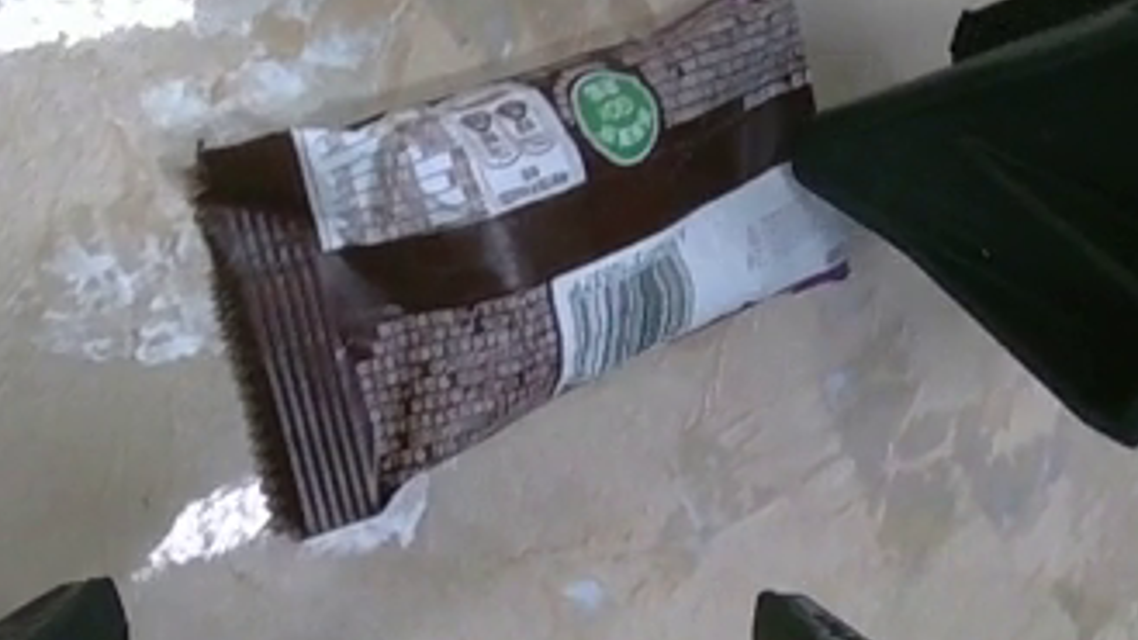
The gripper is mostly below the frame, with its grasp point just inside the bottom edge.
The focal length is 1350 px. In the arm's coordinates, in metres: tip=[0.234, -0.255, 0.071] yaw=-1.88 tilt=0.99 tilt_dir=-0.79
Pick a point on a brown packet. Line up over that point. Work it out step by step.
Brown packet: at (441, 264)
Spot straight below the gripper: (206, 563)
Offset right in the image ≈ 0.028 m
Offset up in the image ≈ 0.044 m
Image right, in the arm's axes = (cos(yaw), sin(yaw)) = (cos(-1.88), sin(-1.88)) = (-0.304, -0.953)
Image up, in the arm's axes = (-sin(yaw), cos(yaw)) = (0.953, -0.304)
Move = offset right × image right + offset up × image up = 0.028 × (-0.304, -0.953) + 0.044 × (0.953, -0.304) = (0.033, -0.040) m
Target = tip + move = (0.234, -0.255) + (0.033, -0.040) = (0.267, -0.295) m
Length of the move = √(0.033² + (-0.040)²) = 0.052 m
Lined up to begin with (within 0.02 m)? 0.052 ≥ 0.02, so no
